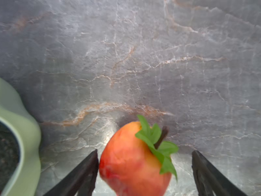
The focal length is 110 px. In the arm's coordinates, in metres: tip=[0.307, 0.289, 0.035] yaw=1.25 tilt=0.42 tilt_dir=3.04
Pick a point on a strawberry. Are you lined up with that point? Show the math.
Strawberry: at (132, 161)
Where the gripper would land: (143, 157)
Offset right in the image ≈ -0.006 m
Offset up in the image ≈ 0.009 m (measured parallel to the ground, though from here the point appears below the landing spot)
Image right, in the arm's axes = (cos(yaw), sin(yaw)) = (cos(1.25), sin(1.25)) = (0.315, 0.949)
Image up, in the arm's axes = (-sin(yaw), cos(yaw)) = (-0.949, 0.315)
Move = offset right × image right + offset up × image up = -0.006 × (0.315, 0.949) + 0.009 × (-0.949, 0.315) = (-0.010, -0.003) m
New position = tip + move = (0.307, 0.289) + (-0.010, -0.003) = (0.297, 0.286) m
Length of the move = √((-0.010)² + (-0.003)²) = 0.010 m
Lined up (within 0.02 m)? 0.010 < 0.02, so yes
